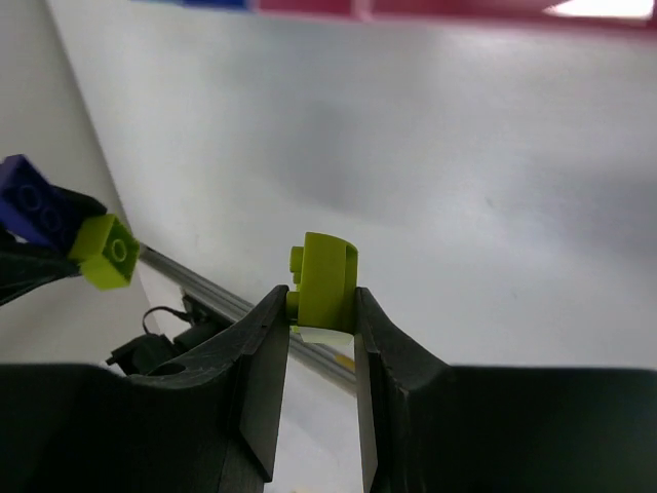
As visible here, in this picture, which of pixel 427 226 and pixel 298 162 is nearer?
pixel 427 226

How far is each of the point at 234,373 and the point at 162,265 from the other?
68.7 cm

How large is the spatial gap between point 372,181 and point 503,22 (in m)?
0.132

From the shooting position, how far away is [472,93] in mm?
220

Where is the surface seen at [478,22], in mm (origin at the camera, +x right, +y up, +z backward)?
(71, 111, -200)

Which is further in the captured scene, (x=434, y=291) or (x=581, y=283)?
(x=434, y=291)

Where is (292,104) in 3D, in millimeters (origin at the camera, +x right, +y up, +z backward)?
(-36, 111, -320)

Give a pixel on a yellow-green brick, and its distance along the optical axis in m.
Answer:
(329, 269), 0.135 m

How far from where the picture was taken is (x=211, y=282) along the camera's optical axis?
23.35 inches

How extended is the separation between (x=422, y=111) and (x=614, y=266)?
0.136 metres

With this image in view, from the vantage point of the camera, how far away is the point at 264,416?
3.71 inches

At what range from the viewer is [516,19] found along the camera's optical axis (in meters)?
0.188

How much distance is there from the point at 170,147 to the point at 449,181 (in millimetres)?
377

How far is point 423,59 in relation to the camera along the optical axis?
0.231 meters

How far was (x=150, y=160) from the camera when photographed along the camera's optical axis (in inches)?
21.91

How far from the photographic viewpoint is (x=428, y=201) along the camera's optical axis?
269mm

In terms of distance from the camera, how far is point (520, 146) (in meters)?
0.214

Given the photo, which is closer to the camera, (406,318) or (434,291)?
(434,291)
